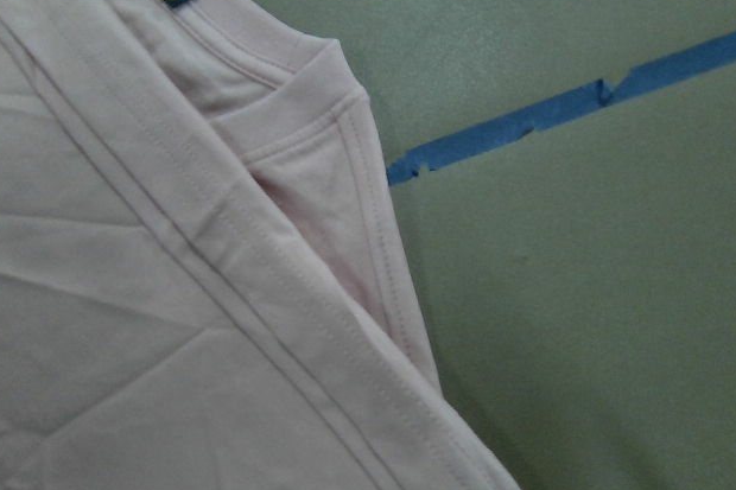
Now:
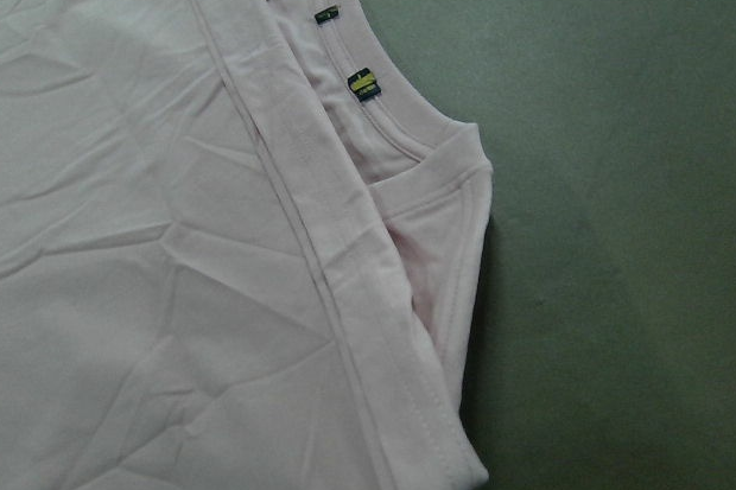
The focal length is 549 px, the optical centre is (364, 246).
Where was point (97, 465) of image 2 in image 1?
out of view
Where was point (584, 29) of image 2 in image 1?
out of view
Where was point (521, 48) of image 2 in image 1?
out of view
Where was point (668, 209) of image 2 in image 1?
out of view
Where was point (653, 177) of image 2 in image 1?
out of view
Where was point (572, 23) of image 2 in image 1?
out of view
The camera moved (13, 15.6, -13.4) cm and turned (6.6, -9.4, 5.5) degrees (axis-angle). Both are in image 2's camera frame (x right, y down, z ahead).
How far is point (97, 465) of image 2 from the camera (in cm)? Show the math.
Same point in image 1: out of view, so can't triangulate
Estimated depth ≈ 23.0 cm
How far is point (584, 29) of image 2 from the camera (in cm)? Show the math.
Same point in image 1: out of view, so can't triangulate
Estimated depth ≈ 24.2 cm
